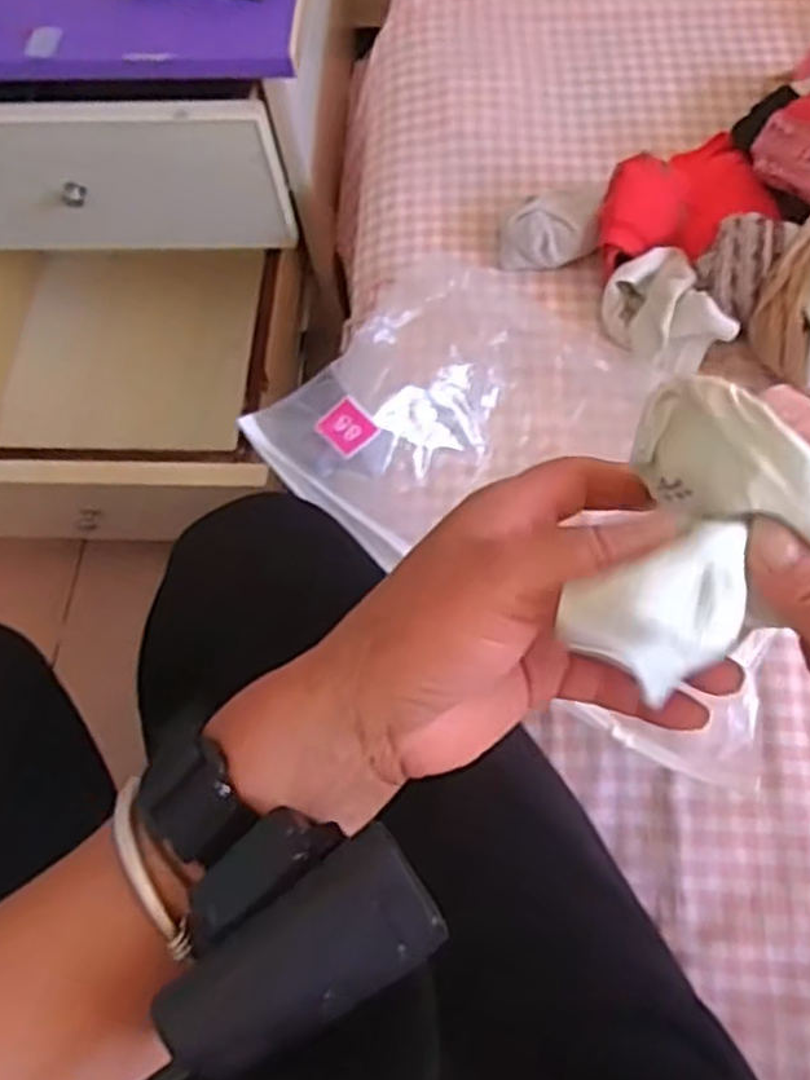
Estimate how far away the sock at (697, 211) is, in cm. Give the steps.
Endpoints: (597, 244), (774, 199)
True size ≈ 13.8 cm
Size in pixels = √((774 - 597)² + (244 - 199)²) = 183 px
Focal length ≈ 860 px
Depth = focal length × true size / size in pixels = 860 × 13.8 / 183 = 64.9 cm
